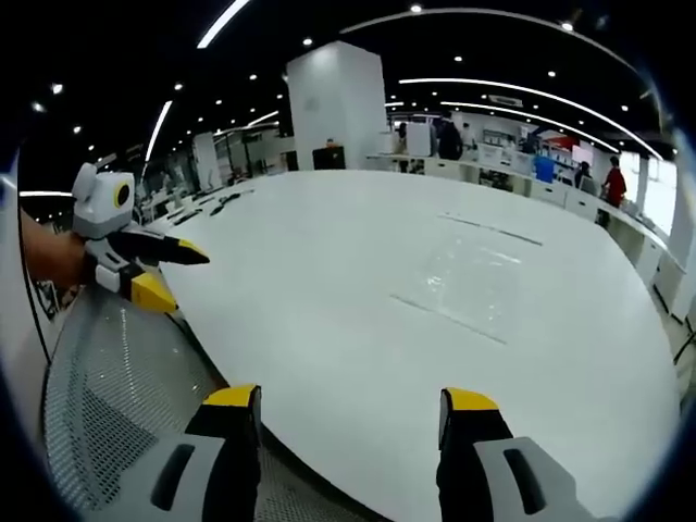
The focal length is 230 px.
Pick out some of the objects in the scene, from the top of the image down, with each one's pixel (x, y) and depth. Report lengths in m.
1. white cabinet: [435, 168]; 2.148 m
2. clear plastic bag: [472, 283]; 0.312 m

